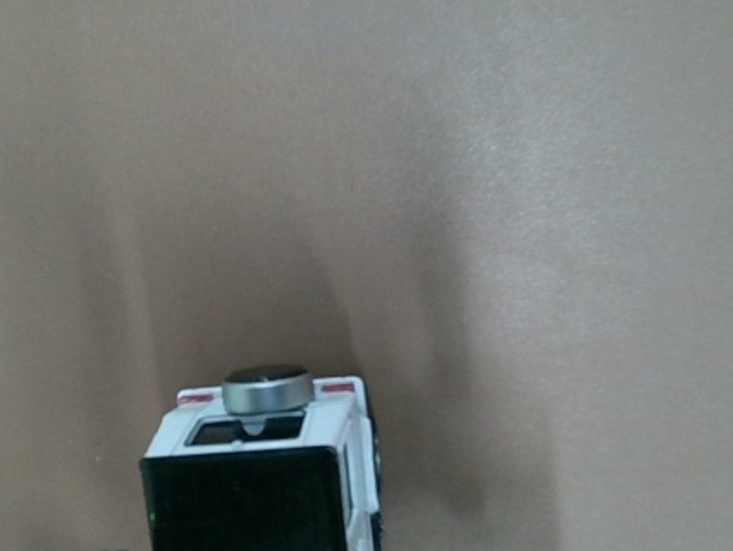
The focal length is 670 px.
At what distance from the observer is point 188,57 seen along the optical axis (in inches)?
7.16

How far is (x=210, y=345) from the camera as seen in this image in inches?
7.29

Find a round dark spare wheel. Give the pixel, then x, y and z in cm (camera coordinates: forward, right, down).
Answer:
(267, 386), at (14.6, -2.2, 2.5)

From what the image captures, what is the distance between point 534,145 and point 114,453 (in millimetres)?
145

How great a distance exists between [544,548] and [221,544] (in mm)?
99

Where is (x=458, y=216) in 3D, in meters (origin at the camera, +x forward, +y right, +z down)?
(0.180, 0.025, -0.016)

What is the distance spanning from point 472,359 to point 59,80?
0.134 meters

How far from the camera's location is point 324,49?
18.0cm

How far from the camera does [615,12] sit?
6.93 inches

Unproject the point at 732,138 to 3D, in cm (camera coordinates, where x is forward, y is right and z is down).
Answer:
(17.6, 9.6, -3.6)

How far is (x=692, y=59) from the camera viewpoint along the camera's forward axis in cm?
17.6

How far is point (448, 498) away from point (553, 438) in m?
0.034

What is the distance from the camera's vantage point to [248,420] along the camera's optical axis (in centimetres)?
14.6

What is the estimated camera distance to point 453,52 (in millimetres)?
178

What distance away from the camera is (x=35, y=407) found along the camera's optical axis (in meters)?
0.188
